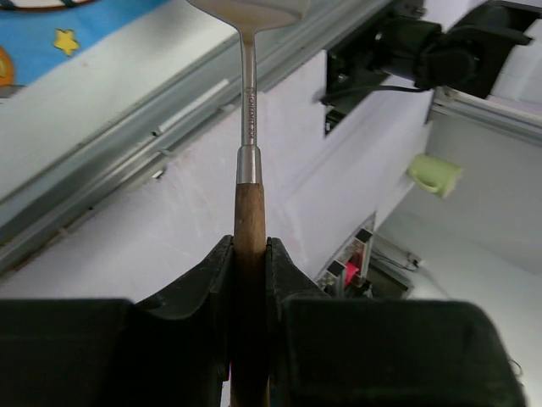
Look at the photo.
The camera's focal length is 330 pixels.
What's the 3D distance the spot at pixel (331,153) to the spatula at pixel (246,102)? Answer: About 36.1 cm.
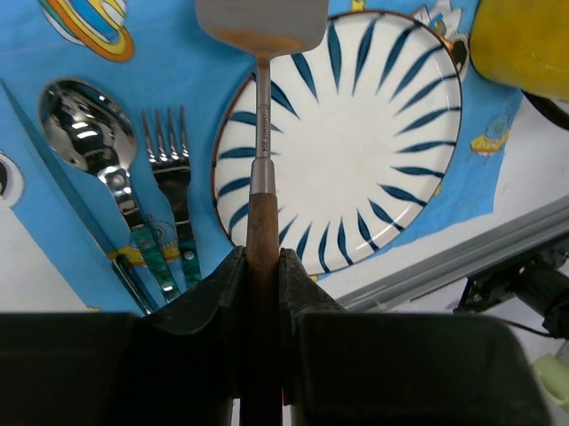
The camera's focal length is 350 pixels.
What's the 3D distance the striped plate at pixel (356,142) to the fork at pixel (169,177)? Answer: About 13.6 cm.
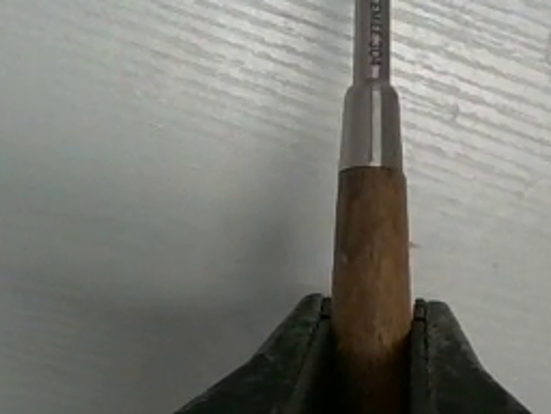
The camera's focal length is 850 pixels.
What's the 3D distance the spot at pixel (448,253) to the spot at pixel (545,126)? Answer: About 3.5 cm.
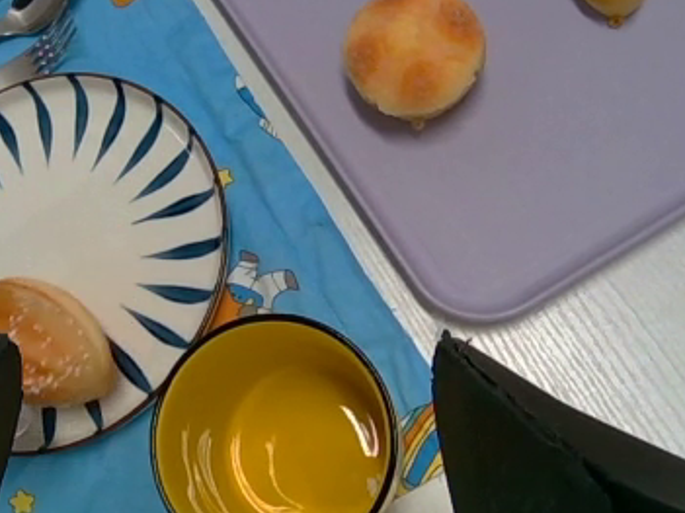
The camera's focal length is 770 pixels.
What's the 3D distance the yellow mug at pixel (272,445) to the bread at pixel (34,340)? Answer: About 11.6 cm.
